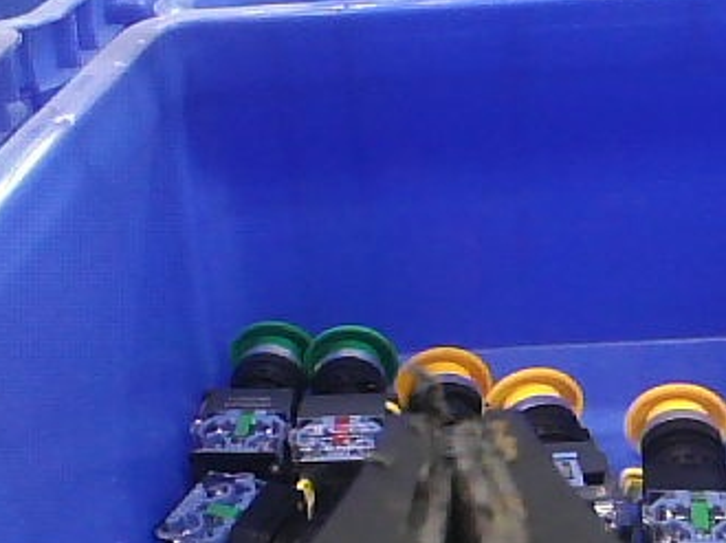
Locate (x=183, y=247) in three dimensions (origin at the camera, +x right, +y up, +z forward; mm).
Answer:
(-68, 9, 419)

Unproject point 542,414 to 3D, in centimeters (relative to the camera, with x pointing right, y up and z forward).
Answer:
(6.4, -5.1, 38.1)

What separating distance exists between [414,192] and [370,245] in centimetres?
3.1

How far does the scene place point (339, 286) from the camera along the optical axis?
0.463m

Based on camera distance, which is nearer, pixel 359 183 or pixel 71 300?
pixel 71 300

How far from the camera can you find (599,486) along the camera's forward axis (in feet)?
1.157

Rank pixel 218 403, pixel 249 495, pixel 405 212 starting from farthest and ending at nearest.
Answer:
pixel 405 212, pixel 218 403, pixel 249 495

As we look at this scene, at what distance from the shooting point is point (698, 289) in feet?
1.479

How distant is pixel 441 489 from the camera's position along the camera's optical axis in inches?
4.26

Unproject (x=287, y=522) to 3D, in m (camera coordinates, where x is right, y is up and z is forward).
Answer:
(-0.025, -0.082, 0.360)

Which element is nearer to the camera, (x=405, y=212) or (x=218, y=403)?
(x=218, y=403)

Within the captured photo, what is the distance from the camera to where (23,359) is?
0.280m

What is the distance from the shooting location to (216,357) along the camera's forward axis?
0.446 metres

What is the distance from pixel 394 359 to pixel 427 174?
7.6cm

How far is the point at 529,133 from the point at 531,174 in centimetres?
1.8

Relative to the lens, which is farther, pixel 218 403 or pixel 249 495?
pixel 218 403

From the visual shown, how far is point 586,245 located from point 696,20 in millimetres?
102

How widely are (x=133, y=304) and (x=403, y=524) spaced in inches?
10.89

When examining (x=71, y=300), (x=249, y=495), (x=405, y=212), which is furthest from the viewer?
(x=405, y=212)

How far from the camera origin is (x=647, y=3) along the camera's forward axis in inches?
15.57

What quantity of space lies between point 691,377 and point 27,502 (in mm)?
274

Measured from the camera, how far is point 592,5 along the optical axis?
0.397m

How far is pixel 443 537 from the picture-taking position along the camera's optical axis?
103mm
